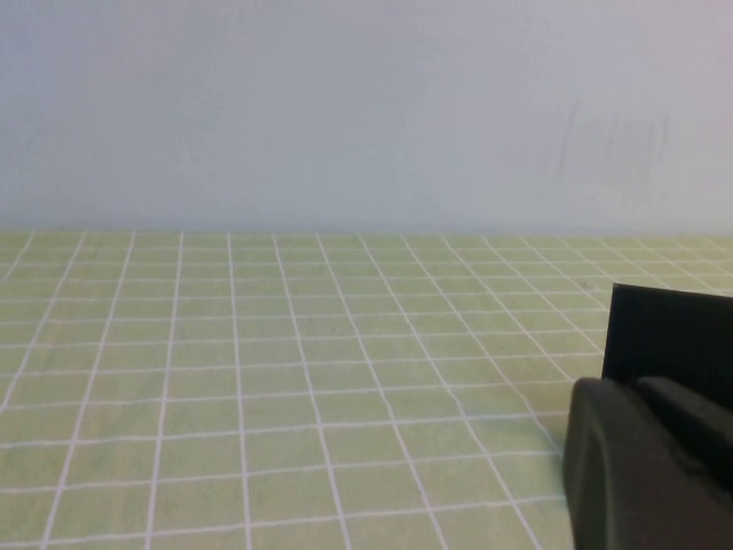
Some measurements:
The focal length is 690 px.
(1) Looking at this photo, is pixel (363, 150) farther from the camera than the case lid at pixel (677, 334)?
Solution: Yep
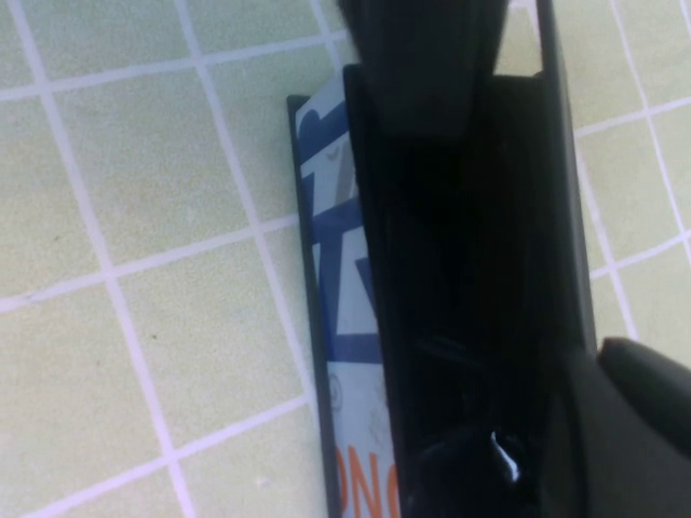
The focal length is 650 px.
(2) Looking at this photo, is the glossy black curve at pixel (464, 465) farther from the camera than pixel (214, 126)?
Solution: Nope
